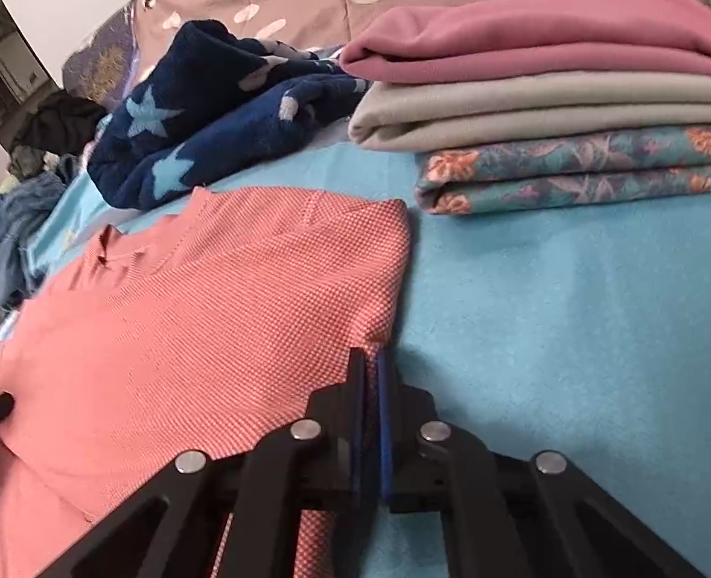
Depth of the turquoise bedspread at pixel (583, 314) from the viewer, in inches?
Somewhere near 3.9 in.
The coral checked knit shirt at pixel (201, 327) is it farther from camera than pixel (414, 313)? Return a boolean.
True
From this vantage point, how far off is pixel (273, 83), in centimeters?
Pixel (273, 83) sits about 26.5 cm away.
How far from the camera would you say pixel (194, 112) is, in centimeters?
Somewhere near 24.5 cm.
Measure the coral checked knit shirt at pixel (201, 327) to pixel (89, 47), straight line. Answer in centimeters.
Around 154.1 cm.
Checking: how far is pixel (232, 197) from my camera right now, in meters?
Somewhere near 0.188 m.
